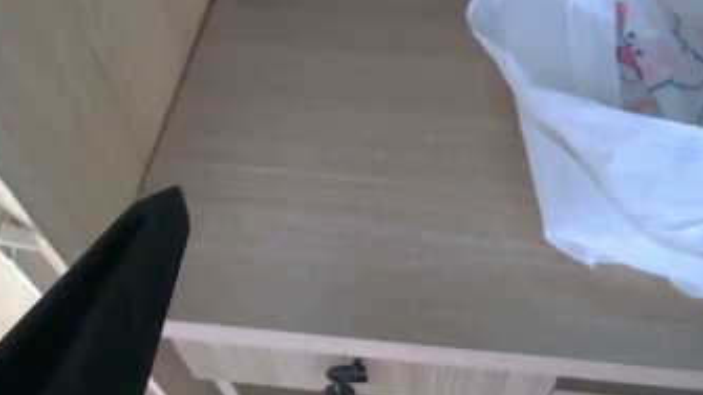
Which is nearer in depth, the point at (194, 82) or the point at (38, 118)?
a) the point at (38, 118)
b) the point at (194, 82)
a
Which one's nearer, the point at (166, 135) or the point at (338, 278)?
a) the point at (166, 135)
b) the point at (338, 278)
b
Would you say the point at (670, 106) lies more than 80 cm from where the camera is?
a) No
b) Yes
a
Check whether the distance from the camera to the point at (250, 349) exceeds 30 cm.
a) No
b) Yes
b
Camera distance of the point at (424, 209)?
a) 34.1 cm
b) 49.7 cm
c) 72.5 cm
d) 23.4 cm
b
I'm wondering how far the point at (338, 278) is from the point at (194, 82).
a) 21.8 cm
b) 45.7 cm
a
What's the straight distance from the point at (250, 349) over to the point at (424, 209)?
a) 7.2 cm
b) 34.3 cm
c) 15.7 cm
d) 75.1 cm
c
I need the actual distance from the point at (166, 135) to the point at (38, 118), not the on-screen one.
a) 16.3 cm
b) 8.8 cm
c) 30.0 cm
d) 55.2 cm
a
